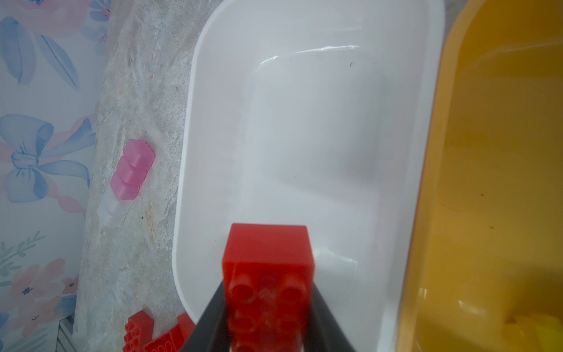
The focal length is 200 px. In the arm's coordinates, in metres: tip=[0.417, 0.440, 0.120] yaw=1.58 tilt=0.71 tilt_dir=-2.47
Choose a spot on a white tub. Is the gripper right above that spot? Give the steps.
White tub: at (305, 121)
Where the gripper would land: (265, 288)
Error right in the picture ≈ -0.005 m (measured in the arm's xy plane; from this camera angle, the point appears right of the landing spot)
Error up in the picture ≈ 0.103 m
Picture right, in the arm's axes = (cos(yaw), sin(yaw)) = (cos(1.58), sin(1.58)) = (-0.009, 1.000)
Picture up, in the arm's axes = (-sin(yaw), cos(yaw)) = (-1.000, -0.009)
Move = error right × picture right + error up × picture up = -0.005 × (-0.009, 1.000) + 0.103 × (-1.000, -0.009) = (-0.103, -0.006) m
Target = tip + move = (0.417, 0.440) + (-0.103, -0.006) = (0.314, 0.434) m
Length of the move = √((-0.103)² + (-0.006)²) = 0.103 m
Lined up (within 0.02 m)? 0.103 ≥ 0.02, so no
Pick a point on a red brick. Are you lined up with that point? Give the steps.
Red brick: at (267, 258)
Where the gripper would land: (265, 288)
Error right in the picture ≈ 0.015 m
Error up in the picture ≈ 0.023 m
Picture right, in the arm's axes = (cos(yaw), sin(yaw)) = (cos(1.58), sin(1.58)) = (-0.009, 1.000)
Picture up, in the arm's axes = (-sin(yaw), cos(yaw)) = (-1.000, -0.009)
Move = error right × picture right + error up × picture up = 0.015 × (-0.009, 1.000) + 0.023 × (-1.000, -0.009) = (-0.023, 0.015) m
Target = tip + move = (0.417, 0.440) + (-0.023, 0.015) = (0.394, 0.455) m
Length of the move = √((-0.023)² + 0.015²) = 0.027 m
Lined up (within 0.02 m)? 0.027 ≥ 0.02, so no
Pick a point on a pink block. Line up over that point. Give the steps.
Pink block: at (132, 169)
Where the gripper would land: (265, 288)
Error right in the picture ≈ -0.255 m
Error up in the picture ≈ 0.074 m
Picture right, in the arm's axes = (cos(yaw), sin(yaw)) = (cos(1.58), sin(1.58)) = (-0.009, 1.000)
Picture up, in the arm's axes = (-sin(yaw), cos(yaw)) = (-1.000, -0.009)
Move = error right × picture right + error up × picture up = -0.255 × (-0.009, 1.000) + 0.074 × (-1.000, -0.009) = (-0.072, -0.256) m
Target = tip + move = (0.417, 0.440) + (-0.072, -0.256) = (0.345, 0.184) m
Length of the move = √((-0.072)² + (-0.256)²) = 0.266 m
Lined up before the move (within 0.02 m)? 0.266 ≥ 0.02, so no
